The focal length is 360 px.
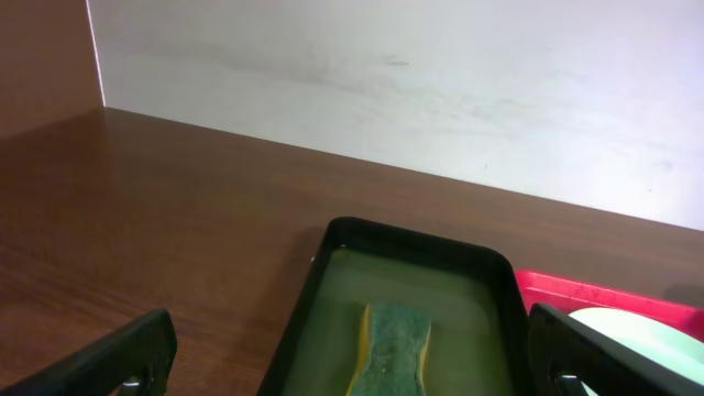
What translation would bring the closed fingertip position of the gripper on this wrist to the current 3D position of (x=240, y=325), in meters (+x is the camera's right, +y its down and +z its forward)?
(-0.092, 0.070, 0.198)

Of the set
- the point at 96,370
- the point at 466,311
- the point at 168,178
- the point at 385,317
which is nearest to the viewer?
the point at 96,370

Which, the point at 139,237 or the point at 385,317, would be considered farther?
the point at 139,237

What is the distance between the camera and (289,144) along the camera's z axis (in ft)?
2.106

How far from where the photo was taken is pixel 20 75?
51.2cm

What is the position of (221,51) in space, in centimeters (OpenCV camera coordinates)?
(-21.9, -24.5, 58.9)

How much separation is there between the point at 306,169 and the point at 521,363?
0.392 metres

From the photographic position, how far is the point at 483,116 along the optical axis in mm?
572

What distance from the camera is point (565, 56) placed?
1.695 feet

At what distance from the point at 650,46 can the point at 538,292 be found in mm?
396

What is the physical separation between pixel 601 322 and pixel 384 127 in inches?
15.90

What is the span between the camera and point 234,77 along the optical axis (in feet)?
1.988

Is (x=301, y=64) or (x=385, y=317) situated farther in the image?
(x=301, y=64)

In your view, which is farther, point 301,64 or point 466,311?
point 301,64

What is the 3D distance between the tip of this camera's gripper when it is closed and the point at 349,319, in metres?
0.227

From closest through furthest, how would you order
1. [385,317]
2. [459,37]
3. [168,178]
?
[385,317], [168,178], [459,37]

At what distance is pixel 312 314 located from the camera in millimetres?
308

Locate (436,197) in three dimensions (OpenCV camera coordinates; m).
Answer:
(0.127, -0.002, 0.555)

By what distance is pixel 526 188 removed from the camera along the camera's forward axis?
61.6cm

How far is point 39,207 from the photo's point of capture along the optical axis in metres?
0.379

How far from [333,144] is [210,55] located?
0.253m

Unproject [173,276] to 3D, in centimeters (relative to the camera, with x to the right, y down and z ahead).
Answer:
(-16.6, 7.1, 32.6)

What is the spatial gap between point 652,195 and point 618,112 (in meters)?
0.164

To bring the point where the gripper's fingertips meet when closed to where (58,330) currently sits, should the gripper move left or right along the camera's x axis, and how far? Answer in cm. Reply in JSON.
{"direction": "left", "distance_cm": 21.7}

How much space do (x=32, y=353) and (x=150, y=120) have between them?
0.492 meters

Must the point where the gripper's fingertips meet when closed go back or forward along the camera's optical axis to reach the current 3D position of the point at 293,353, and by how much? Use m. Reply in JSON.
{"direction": "forward", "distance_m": 0.172}

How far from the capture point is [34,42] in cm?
52.5
